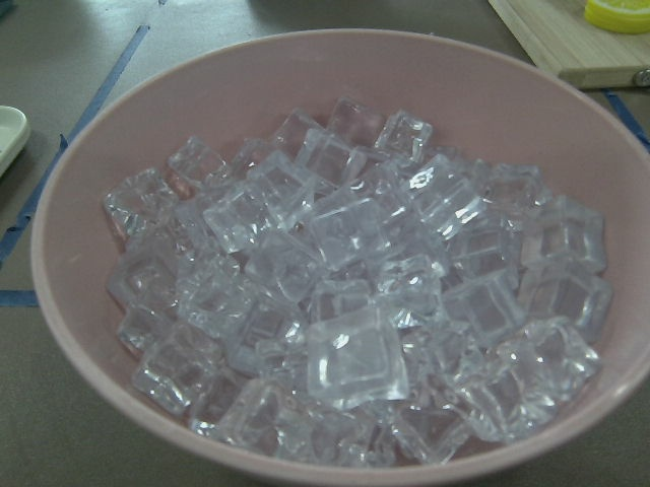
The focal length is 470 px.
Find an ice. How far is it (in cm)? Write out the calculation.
Position in the image: (355, 367)
Endpoints: (308, 367), (401, 350)
Apparent span = √((401 - 308)² + (367 - 350)²) = 95 px
Real span ≈ 2.9 cm
Distance from the camera = focal length · real span / apparent span = 470 · 2.9 / 95 = 14.3 cm
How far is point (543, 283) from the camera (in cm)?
16.6
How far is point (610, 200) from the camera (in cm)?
17.2
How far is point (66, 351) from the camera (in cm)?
11.3
